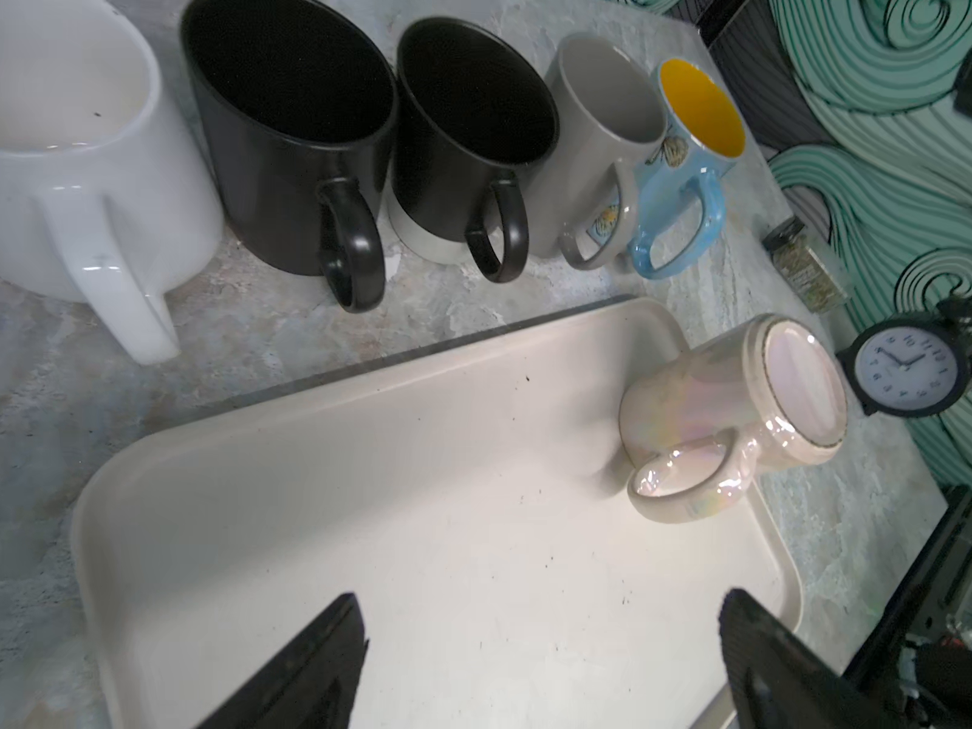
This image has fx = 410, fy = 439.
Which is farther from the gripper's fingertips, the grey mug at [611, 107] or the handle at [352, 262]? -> grey mug
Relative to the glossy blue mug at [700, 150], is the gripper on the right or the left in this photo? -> left
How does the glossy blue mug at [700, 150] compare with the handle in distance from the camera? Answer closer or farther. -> farther
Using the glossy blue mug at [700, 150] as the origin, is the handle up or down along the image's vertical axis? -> down
